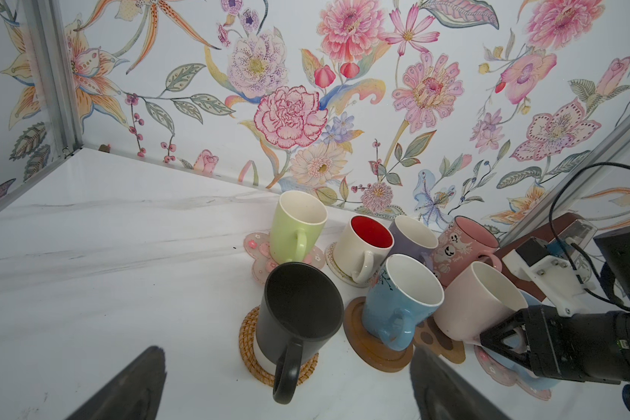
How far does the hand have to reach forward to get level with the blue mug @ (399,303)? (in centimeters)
Around 17.7 cm

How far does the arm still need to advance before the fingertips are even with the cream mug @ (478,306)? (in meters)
Around 0.191 m

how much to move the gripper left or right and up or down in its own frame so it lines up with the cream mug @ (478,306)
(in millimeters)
Right by 260 mm and down by 167 mm

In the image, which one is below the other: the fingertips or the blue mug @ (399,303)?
The fingertips

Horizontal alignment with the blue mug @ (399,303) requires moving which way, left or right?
Right

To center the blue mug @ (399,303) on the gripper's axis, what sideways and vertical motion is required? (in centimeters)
Right by 14.3 cm and down by 14.5 cm

